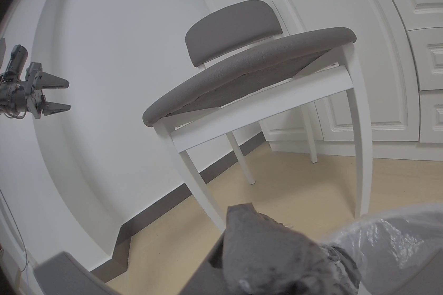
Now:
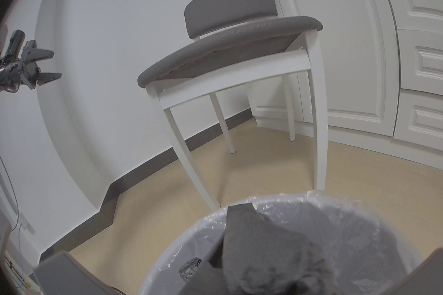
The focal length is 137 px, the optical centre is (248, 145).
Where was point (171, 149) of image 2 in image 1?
[184, 184]
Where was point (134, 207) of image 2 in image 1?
[150, 252]
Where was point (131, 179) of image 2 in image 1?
[143, 219]
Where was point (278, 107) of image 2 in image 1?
[295, 128]
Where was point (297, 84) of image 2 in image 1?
[312, 102]
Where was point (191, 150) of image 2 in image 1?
[207, 182]
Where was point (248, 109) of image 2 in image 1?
[260, 133]
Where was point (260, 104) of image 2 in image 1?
[274, 127]
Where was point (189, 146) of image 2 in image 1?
[204, 178]
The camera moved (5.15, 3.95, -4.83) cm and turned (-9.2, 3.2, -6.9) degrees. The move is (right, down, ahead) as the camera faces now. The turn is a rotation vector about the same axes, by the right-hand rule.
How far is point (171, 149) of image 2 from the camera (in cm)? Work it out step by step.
Match in image 1: (184, 184)
Lens distortion: too large to triangulate
Depth by eye ~ 83.9 cm
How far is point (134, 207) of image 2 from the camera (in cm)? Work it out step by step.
Match in image 1: (150, 252)
Lens distortion: too large to triangulate
Depth by eye ~ 51.6 cm
